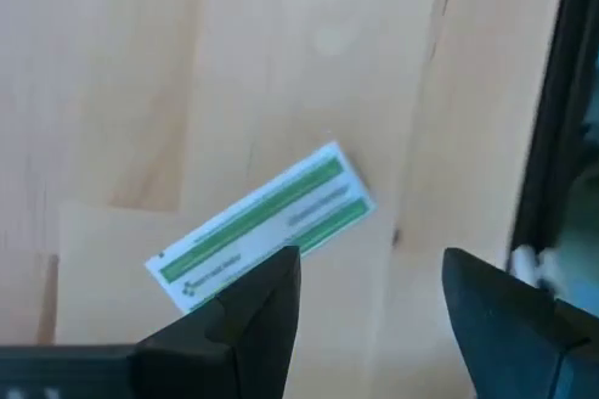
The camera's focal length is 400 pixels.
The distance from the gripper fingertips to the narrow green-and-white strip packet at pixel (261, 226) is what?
2.6 inches.
